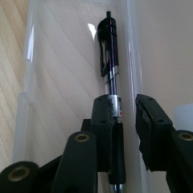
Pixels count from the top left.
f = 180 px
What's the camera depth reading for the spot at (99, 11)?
around 6.1 inches

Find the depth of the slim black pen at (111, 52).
around 5.2 inches

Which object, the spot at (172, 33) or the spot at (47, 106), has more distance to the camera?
the spot at (172, 33)

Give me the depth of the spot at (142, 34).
around 6.2 inches

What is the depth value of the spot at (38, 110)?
around 4.8 inches

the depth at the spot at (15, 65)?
around 5.1 inches

